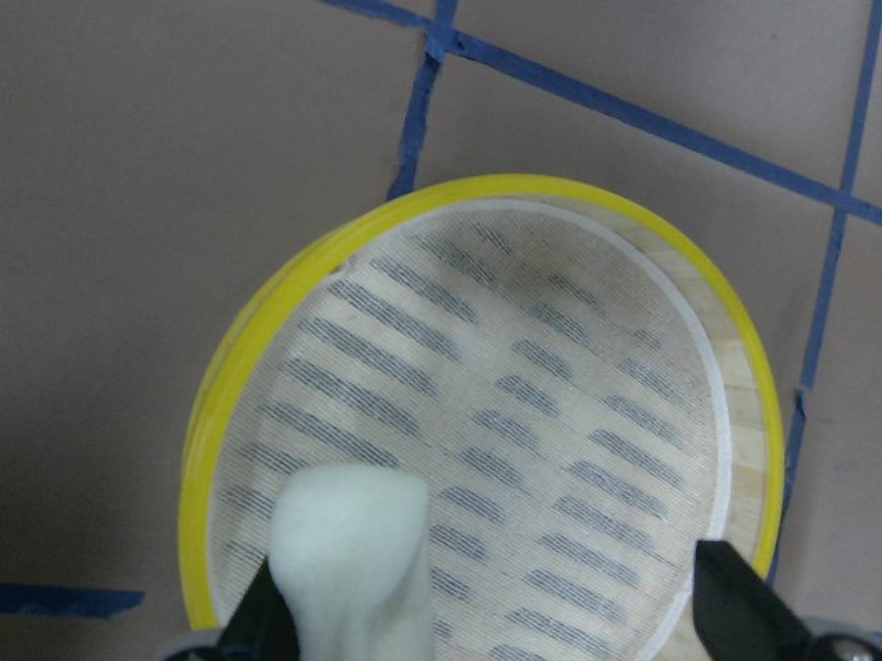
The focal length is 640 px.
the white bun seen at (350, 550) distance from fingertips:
0.040 metres
